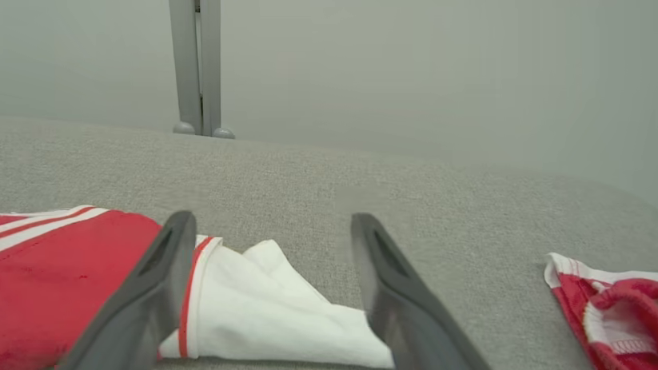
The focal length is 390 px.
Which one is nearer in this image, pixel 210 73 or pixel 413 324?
pixel 413 324

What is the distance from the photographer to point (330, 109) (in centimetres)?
67.3

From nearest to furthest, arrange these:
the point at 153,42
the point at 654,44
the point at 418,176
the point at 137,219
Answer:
the point at 137,219 < the point at 418,176 < the point at 153,42 < the point at 654,44

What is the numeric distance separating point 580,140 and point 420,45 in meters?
0.323

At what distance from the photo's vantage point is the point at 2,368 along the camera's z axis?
0.477ft

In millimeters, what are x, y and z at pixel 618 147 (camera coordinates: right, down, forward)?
(475, -62, 737)

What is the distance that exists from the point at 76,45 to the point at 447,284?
0.652m

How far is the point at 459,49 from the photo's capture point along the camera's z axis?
2.081 feet

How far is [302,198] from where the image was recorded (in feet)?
1.014

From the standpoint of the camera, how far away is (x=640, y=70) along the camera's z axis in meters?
0.671

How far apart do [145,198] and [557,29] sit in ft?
2.056

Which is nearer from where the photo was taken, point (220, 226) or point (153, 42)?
point (220, 226)

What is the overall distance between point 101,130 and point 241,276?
11.09 inches

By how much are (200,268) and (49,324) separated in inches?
2.68

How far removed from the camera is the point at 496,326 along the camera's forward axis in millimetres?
236

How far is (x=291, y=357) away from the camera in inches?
7.16

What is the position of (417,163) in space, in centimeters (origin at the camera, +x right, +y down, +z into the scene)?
(8.2, -2.1, 39.9)

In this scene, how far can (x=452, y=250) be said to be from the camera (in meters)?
0.287

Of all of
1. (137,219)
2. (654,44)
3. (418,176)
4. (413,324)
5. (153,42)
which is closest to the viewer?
(413,324)

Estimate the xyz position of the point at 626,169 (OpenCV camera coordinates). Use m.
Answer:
(0.502, -0.027, 0.759)

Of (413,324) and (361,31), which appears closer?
(413,324)

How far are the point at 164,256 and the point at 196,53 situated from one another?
602 millimetres

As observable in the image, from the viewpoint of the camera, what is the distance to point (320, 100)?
662 mm
